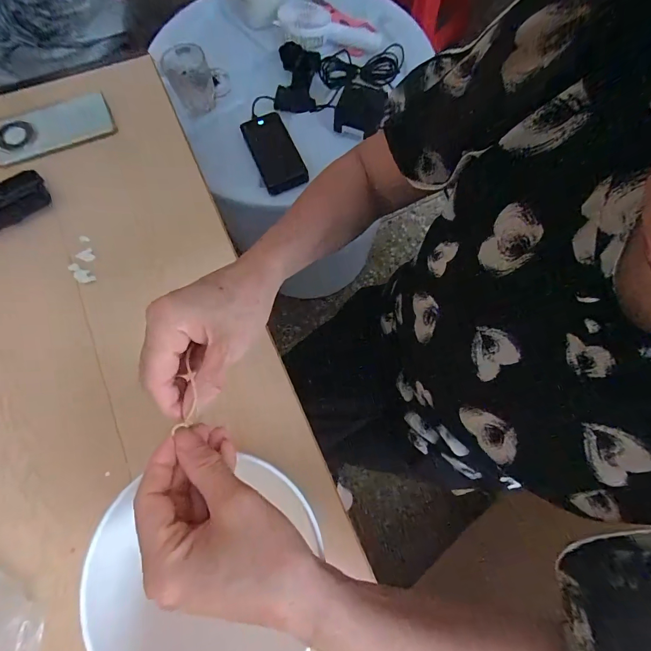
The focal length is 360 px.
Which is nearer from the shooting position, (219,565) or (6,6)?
(219,565)

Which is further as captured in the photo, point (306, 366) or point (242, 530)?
point (306, 366)

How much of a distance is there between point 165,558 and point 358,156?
0.391 m

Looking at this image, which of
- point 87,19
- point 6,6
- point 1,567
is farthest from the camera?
point 87,19

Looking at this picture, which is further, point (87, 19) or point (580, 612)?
point (87, 19)

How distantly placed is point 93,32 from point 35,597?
1.219 meters

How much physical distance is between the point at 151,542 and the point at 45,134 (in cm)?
58.1

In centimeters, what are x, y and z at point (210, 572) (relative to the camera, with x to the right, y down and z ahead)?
(-6.1, 13.2, 19.0)

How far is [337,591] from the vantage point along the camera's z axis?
202mm

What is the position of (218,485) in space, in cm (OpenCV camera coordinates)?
(-6.5, 9.8, 21.8)

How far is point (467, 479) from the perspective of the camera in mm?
502

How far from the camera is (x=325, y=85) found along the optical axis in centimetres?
68.3

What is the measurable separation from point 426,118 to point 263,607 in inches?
14.95

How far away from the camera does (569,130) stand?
22.0 centimetres

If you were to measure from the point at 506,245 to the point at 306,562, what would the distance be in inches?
9.72

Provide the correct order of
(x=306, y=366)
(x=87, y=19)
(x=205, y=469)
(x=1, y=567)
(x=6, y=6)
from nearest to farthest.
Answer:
(x=205, y=469) → (x=1, y=567) → (x=306, y=366) → (x=6, y=6) → (x=87, y=19)

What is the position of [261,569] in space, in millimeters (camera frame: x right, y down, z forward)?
(-35, 132, 193)

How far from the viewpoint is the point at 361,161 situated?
39.1cm

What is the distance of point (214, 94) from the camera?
0.653m

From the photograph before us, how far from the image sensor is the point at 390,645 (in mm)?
201

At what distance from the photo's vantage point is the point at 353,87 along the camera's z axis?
65.1cm

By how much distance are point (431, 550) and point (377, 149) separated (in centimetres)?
49.2

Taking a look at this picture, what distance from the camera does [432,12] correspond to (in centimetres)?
123.5
